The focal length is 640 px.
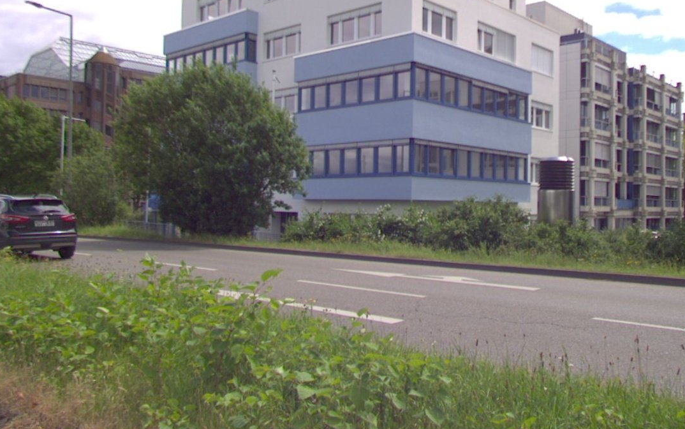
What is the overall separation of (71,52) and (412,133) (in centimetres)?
1614

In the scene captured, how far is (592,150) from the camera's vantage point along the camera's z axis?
184ft

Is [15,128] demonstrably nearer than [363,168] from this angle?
No

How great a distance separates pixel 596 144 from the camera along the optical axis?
57181 millimetres

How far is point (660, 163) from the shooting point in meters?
69.3

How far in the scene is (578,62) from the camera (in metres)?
55.7

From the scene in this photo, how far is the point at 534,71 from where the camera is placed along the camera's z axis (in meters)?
40.6

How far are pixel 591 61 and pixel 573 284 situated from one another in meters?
51.1

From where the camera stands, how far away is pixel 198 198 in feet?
71.5

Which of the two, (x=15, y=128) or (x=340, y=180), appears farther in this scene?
(x=15, y=128)

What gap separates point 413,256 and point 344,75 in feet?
69.2

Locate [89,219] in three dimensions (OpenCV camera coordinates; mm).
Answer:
(-5848, 92, 15530)

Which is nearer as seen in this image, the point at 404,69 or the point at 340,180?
the point at 404,69

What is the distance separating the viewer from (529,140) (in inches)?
1503

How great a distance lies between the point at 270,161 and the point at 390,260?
7666 mm

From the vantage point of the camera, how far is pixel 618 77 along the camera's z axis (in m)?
64.4

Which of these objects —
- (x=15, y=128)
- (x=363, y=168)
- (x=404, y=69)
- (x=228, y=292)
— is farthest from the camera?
(x=15, y=128)

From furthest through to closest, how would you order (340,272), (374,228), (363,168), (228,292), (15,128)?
(15,128) > (363,168) > (374,228) > (340,272) > (228,292)

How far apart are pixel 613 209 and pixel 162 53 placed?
42.4 metres

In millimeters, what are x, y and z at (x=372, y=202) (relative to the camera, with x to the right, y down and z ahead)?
(1593, -643, 33572)

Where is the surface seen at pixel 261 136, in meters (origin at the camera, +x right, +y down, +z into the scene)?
(-2.58, -2.45, 20.92)

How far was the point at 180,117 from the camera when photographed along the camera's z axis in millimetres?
20712

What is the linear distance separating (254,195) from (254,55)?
21.6 m
